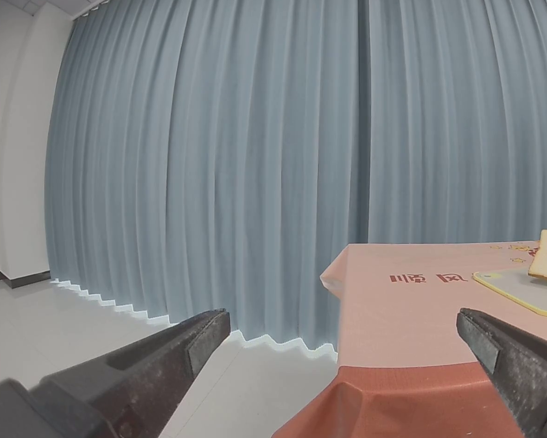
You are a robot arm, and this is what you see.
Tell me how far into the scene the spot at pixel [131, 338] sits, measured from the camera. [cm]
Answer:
approx. 139.1cm
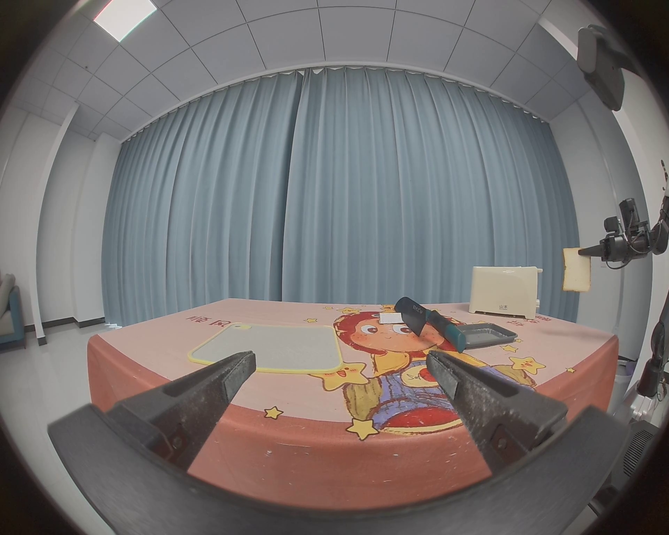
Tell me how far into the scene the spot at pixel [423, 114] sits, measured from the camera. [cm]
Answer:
approx. 112.4cm
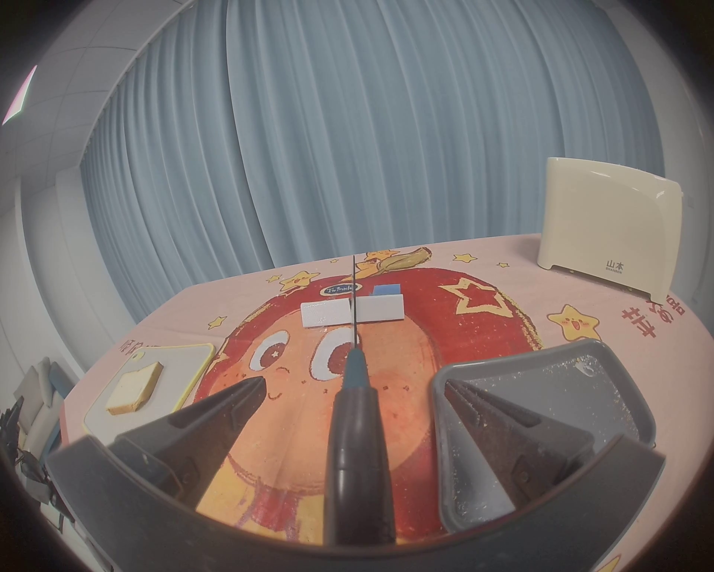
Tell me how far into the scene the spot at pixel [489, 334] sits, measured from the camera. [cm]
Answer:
approx. 15.2cm
